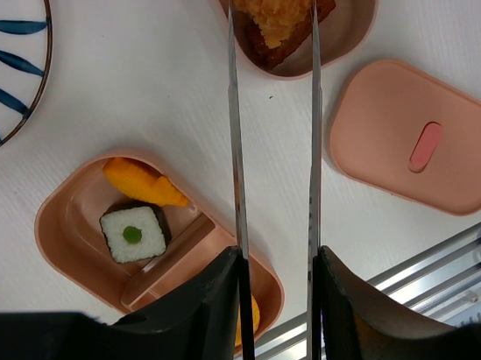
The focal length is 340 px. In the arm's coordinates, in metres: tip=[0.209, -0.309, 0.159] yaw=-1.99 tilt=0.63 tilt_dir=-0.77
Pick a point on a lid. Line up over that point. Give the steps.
Lid: pixel (409, 136)
Going straight down, the gripper lands at: (237, 187)
Gap right in the image: about 0.152 m
Gap up in the image: about 0.037 m
Image right, in the arm's axes = (cos(yaw), sin(yaw)) = (cos(-1.99), sin(-1.99)) = (-0.407, -0.913)
Image up, in the arm's axes = (-sin(yaw), cos(yaw)) = (0.913, -0.407)
Move = gap right * image right + gap up * image up = 0.152 * (-0.407, -0.913) + 0.037 * (0.913, -0.407) = (-0.028, -0.154) m
Target = tip + move = (0.209, -0.309) + (-0.028, -0.154) = (0.181, -0.463) m
Distance to move = sqrt((-0.028)^2 + (-0.154)^2) = 0.157 m
Lined up before the move (within 0.02 m)? 0.157 >= 0.02, so no
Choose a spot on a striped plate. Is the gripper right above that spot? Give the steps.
Striped plate: pixel (20, 22)
Going straight down, the gripper lands at: (237, 187)
Gap right in the image: about -0.133 m
Gap up in the image: about 0.116 m
Image right, in the arm's axes = (cos(yaw), sin(yaw)) = (cos(-1.99), sin(-1.99)) = (-0.407, -0.913)
Image up, in the arm's axes = (-sin(yaw), cos(yaw)) = (0.913, -0.407)
Move = gap right * image right + gap up * image up = -0.133 * (-0.407, -0.913) + 0.116 * (0.913, -0.407) = (0.160, 0.074) m
Target = tip + move = (0.209, -0.309) + (0.160, 0.074) = (0.369, -0.235) m
Distance to move = sqrt(0.160^2 + 0.074^2) = 0.176 m
Lined up (within 0.02 m)? 0.176 >= 0.02, so no
